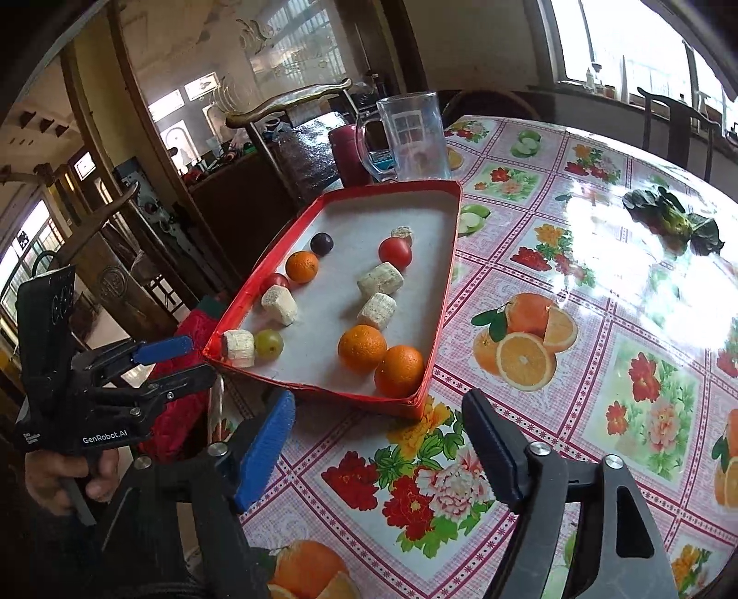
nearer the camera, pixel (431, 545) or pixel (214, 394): pixel (431, 545)
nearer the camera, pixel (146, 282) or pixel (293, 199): pixel (293, 199)
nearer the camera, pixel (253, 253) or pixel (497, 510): pixel (497, 510)
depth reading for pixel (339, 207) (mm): 396
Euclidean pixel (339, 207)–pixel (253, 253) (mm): 950
